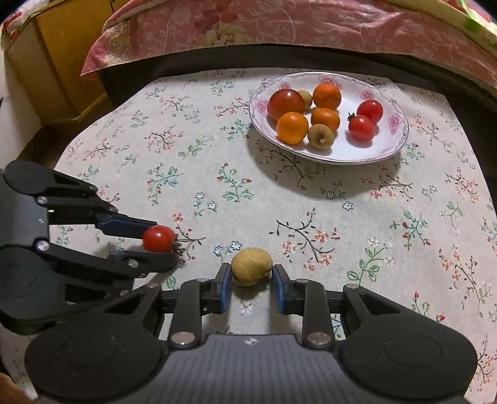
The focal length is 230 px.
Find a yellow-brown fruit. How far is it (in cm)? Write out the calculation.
Location: (251, 266)
Opposite edges: (239, 251), (262, 279)
Size in pixels = √((262 - 239)² + (279 - 251)²) = 36 px
Real size ≈ 2.2 cm
Depth = focal length × real size / size in pixels = 230 × 2.2 / 36 = 14.1 cm
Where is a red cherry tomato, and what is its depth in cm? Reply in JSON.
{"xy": [158, 238], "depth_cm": 16.6}
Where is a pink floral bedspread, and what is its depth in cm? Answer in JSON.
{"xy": [279, 28], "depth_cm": 27.0}
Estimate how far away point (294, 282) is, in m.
0.104
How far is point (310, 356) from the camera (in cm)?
4.9
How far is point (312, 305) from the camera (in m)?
0.077
